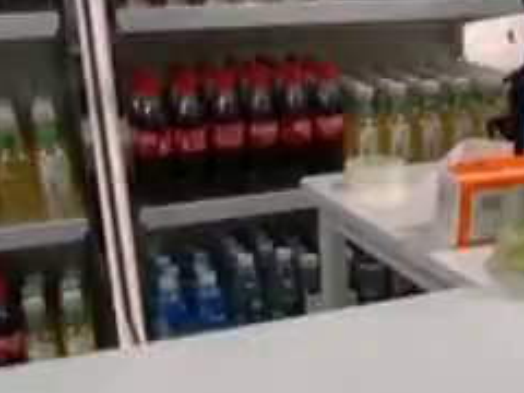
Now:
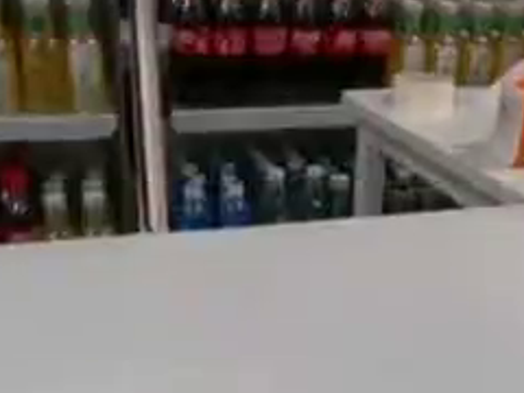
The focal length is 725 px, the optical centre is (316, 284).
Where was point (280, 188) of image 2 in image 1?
[251, 272]
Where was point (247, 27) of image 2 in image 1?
[207, 124]
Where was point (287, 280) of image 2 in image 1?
[232, 388]
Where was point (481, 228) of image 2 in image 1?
[427, 315]
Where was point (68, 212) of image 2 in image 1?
[48, 315]
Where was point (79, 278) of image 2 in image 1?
out of view
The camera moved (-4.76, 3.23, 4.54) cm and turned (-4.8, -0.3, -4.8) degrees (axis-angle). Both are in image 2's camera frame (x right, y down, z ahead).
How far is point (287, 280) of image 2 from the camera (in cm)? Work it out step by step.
In image 1: (232, 388)
Lens distortion: small
Corrected for the turn = (232, 388) rotated by (4.8, 0.3, 4.8) degrees = (231, 319)
Shift in x = 231 − 287 = -56 px
Pixels from centre = 231 − 316 = -85 px
Depth = (focal length × move right − pixels from centre × move ahead) / shift = (725 × (-4.76) − (-85) × 4.54) / (-56) = (-3451 − (-385.9)) / (-56) = -3065.1 / (-56) = 54.7 cm
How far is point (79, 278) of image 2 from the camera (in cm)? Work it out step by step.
In image 1: out of view, so can't triangulate
Depth by eye ≈ 52.5 cm
